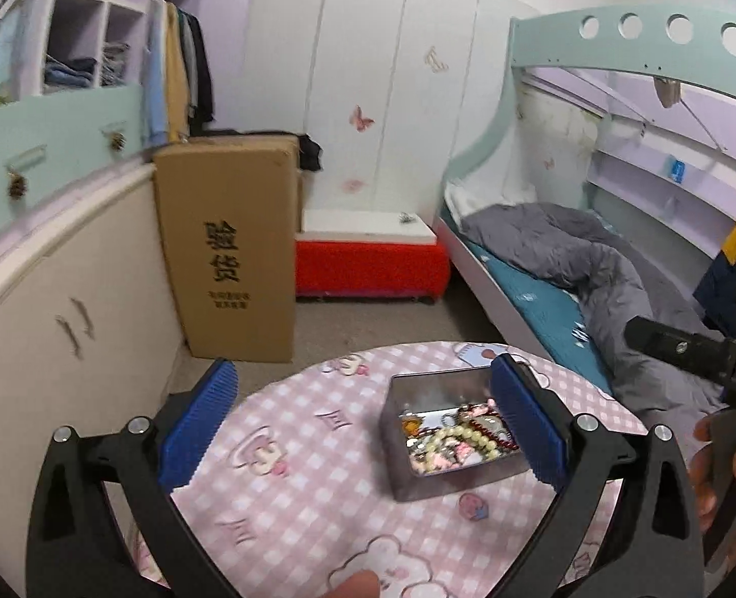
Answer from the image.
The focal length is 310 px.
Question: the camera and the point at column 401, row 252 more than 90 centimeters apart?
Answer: Yes.

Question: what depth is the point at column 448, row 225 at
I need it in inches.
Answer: About 62.2 inches.

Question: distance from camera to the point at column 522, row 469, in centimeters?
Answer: About 24.0 centimeters.

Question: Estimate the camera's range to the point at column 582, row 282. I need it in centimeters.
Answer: About 106.3 centimeters.

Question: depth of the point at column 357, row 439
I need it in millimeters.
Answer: About 275 millimeters.

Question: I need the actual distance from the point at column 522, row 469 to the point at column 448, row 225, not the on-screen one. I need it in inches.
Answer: About 58.0 inches.

